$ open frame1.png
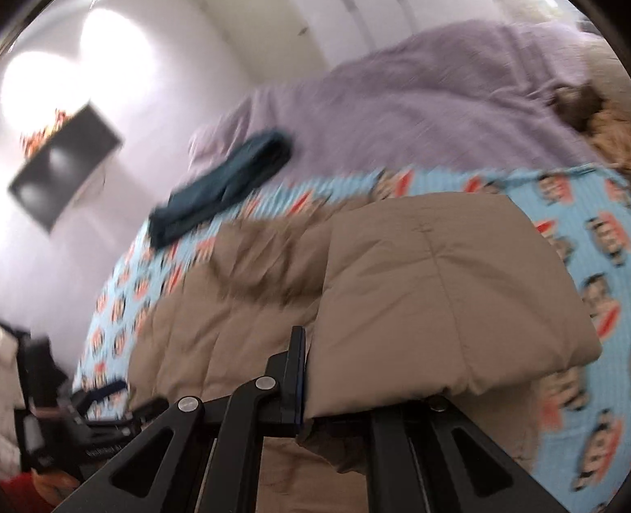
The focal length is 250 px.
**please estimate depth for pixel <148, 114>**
That's 124.3 centimeters.

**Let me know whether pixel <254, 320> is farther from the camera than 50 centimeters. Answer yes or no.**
no

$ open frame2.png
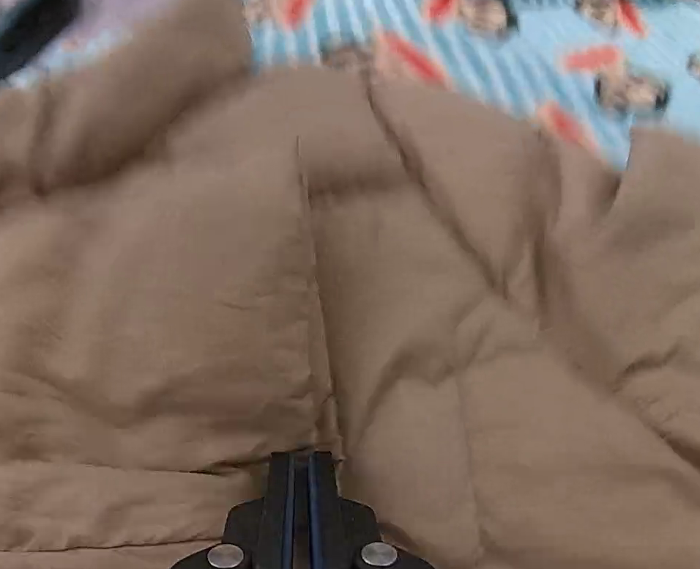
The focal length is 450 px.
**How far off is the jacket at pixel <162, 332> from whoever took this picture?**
Close to 12.0 centimeters.

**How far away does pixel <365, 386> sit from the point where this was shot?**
Approximately 12.4 centimeters.

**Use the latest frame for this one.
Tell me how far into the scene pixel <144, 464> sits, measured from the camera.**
Approximately 11.3 centimeters.

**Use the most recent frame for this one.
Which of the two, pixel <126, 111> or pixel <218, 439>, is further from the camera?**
Probably pixel <126, 111>.

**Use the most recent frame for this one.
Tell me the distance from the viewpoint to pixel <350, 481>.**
11.4 centimeters from the camera.

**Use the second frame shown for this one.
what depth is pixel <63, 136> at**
The depth is 16.2 centimeters.

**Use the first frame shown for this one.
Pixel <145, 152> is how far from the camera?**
Roughly 127.5 centimeters.

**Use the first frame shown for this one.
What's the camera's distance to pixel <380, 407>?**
Somewhere near 5.9 centimeters.

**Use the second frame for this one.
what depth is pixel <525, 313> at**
About 13.9 centimeters.

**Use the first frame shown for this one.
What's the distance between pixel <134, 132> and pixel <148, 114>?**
I get 18.6 centimeters.

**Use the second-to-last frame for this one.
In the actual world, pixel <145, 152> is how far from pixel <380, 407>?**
Around 182.7 centimeters, point to point.

